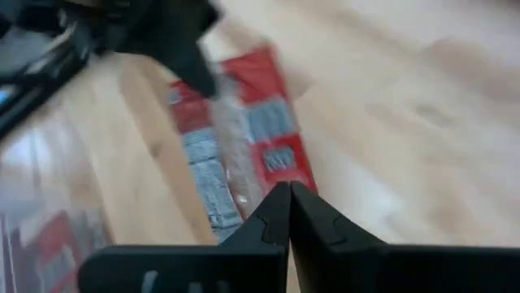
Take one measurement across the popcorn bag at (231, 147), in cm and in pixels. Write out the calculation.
Actual span ~ 8.5 cm
Endpoints: (189, 163), (296, 124)
Span in the image = sqrt((296 - 189)**2 + (163 - 124)**2) = 114 px
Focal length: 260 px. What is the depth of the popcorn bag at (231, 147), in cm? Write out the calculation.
Distance from the camera = focal length * actual span / span in the image = 260 * 8.5 / 114 = 19.4 cm
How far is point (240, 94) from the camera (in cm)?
19.5
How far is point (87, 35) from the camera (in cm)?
48.8
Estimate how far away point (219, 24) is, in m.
0.43
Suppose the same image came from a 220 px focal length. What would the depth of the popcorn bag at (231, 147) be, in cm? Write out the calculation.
Distance from the camera = focal length * actual span / span in the image = 220 * 8.5 / 114 = 16.4 cm
